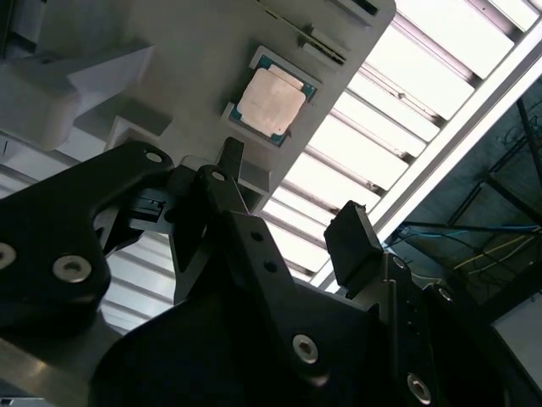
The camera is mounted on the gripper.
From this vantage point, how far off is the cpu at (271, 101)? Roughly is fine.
The depth is 25 centimeters.
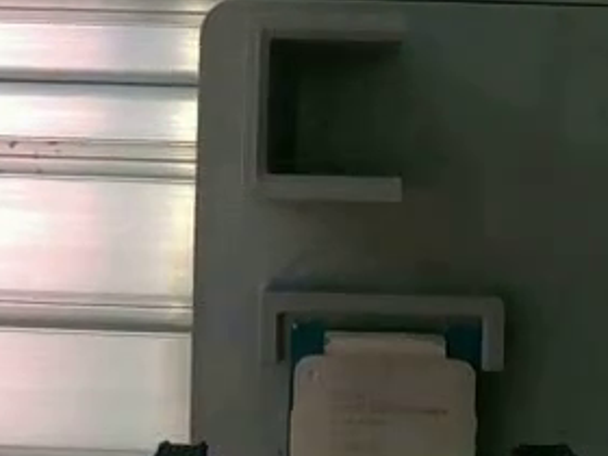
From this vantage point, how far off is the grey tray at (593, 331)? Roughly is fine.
The depth is 22 centimeters.
